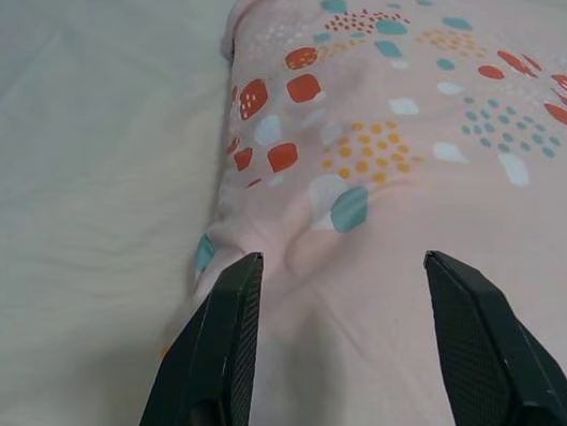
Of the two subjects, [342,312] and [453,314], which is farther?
[342,312]

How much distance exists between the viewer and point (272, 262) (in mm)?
238

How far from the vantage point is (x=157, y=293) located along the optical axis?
0.35 meters

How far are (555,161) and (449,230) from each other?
0.10 metres

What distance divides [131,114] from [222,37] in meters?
0.18

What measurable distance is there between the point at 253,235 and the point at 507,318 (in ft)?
0.60

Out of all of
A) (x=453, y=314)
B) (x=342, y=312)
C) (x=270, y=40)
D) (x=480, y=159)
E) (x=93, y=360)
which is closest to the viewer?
(x=453, y=314)

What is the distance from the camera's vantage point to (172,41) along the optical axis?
1.788 feet

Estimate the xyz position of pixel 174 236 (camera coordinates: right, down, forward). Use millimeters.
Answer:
(-95, 20, 379)

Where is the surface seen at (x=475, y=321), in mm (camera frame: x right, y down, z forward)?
(37, 21, 81)

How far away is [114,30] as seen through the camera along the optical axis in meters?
0.55

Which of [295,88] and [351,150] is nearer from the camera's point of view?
[351,150]

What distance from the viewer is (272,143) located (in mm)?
316

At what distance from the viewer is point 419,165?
0.23m

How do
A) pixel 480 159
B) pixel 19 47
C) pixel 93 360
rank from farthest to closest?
pixel 19 47
pixel 93 360
pixel 480 159

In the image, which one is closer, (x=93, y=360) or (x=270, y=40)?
(x=93, y=360)

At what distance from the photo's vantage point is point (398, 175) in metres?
0.23

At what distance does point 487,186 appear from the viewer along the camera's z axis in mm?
229

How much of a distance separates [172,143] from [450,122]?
284 mm

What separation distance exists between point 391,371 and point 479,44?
29.2 centimetres

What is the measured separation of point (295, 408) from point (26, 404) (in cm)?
21.4

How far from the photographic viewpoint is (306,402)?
0.588 feet

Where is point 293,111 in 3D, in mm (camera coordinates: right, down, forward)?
(8, -77, 324)
